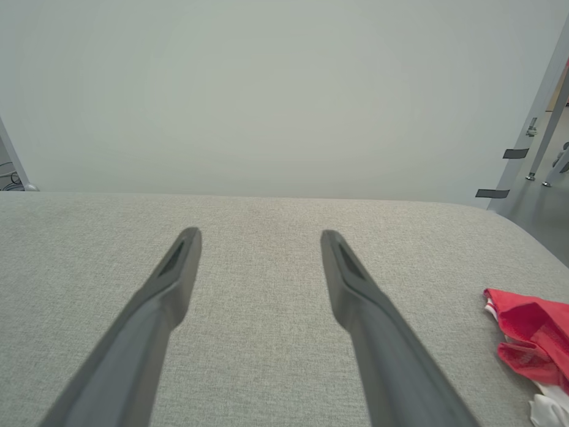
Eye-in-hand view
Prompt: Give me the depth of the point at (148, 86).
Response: 596 millimeters or so.

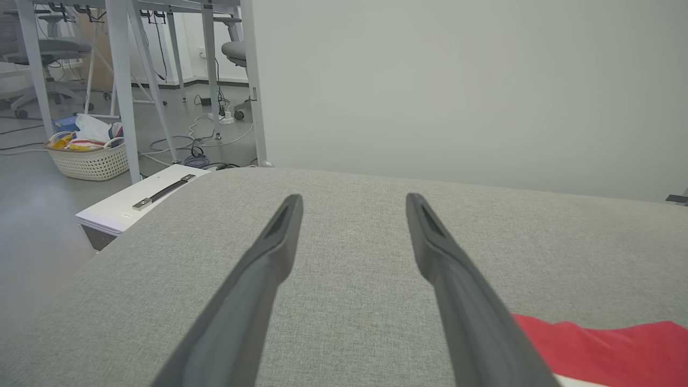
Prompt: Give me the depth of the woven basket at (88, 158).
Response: 1052 millimeters or so.

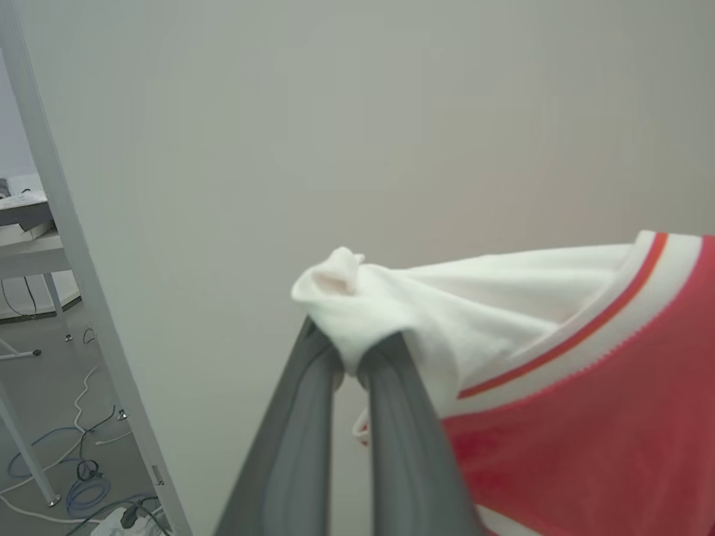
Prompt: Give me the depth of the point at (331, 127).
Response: 299 millimeters or so.

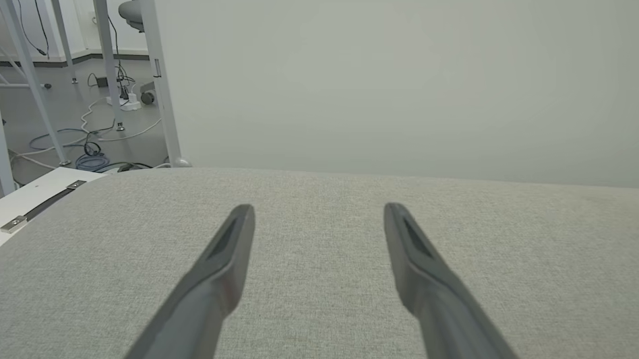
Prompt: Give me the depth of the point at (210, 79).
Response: 636 millimeters or so.

